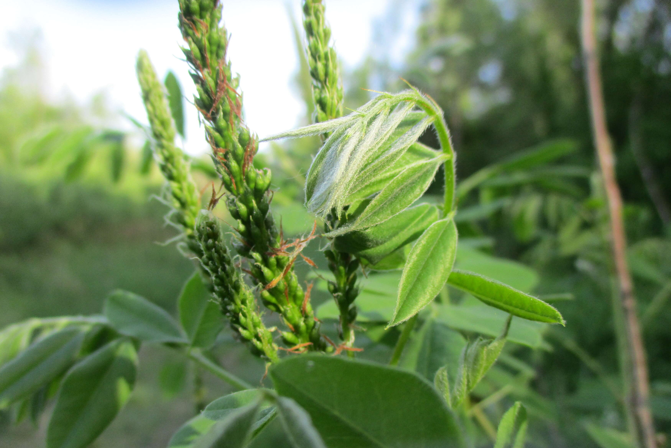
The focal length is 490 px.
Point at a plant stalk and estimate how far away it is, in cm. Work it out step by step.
Location: (217, 370)
Endpoints: (186, 352), (253, 388)
Size in pixels = sqrt((253 - 186)^2 + (388 - 352)^2) = 76 px
Real size: about 1.9 cm
Depth = focal length * real size / size in pixels = 490 * 1.9 / 76 = 12.2 cm
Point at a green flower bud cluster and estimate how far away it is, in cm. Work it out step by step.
Location: (168, 150)
Endpoints: (140, 52), (196, 253)
Size in pixels = sqrt((196 - 140)^2 + (253 - 52)^2) = 209 px
Real size: about 4.6 cm
Depth = focal length * real size / size in pixels = 490 * 4.6 / 209 = 10.8 cm
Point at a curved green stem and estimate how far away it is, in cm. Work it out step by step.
Location: (445, 149)
Endpoints: (433, 101), (453, 208)
Size in pixels = sqrt((453 - 433)^2 + (208 - 101)^2) = 109 px
Real size: about 2.0 cm
Depth = focal length * real size / size in pixels = 490 * 2.0 / 109 = 9.0 cm
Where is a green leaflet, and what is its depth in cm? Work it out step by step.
Location: (505, 297)
Endpoints: (450, 275), (563, 322)
Size in pixels = sqrt((563 - 450)^2 + (322 - 275)^2) = 122 px
Real size: about 2.1 cm
Depth = focal length * real size / size in pixels = 490 * 2.1 / 122 = 8.4 cm
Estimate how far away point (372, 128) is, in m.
0.080
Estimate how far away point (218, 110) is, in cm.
8.3
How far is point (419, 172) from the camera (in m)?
0.088
